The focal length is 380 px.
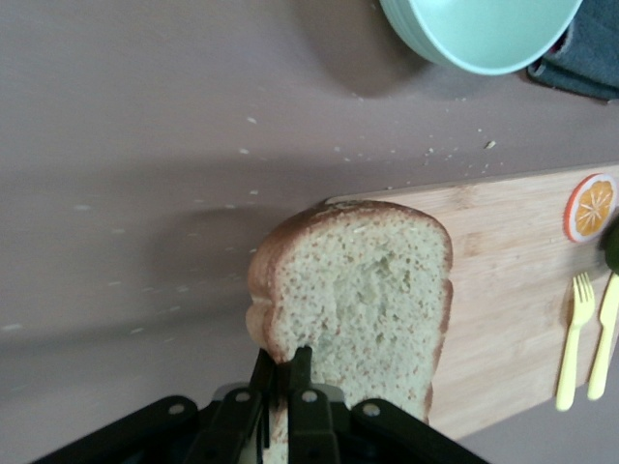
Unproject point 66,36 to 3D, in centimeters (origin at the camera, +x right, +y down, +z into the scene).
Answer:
(-10.8, -8.7, 16.4)

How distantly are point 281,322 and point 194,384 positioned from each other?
131mm

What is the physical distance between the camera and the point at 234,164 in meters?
0.207

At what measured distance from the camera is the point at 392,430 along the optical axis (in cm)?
10.1

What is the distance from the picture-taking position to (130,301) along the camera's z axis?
0.682 feet

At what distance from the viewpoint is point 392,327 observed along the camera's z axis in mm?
170

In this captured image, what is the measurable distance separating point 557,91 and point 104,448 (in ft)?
1.122

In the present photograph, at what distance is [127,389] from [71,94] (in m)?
0.166

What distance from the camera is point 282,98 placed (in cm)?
20.6

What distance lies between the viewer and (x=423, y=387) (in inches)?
7.37

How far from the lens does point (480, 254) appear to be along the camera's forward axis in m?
0.278

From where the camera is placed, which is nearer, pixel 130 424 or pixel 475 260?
pixel 130 424

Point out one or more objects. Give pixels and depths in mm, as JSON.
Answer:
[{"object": "cutting board", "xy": [503, 289], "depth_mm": 300}]

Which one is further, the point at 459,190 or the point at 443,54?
the point at 459,190

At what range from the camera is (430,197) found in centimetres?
24.6

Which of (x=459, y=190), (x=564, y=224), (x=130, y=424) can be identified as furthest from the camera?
(x=564, y=224)

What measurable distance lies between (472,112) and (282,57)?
0.452 feet

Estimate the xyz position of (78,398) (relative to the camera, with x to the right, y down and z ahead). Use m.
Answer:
(-0.134, 0.095, 0.213)
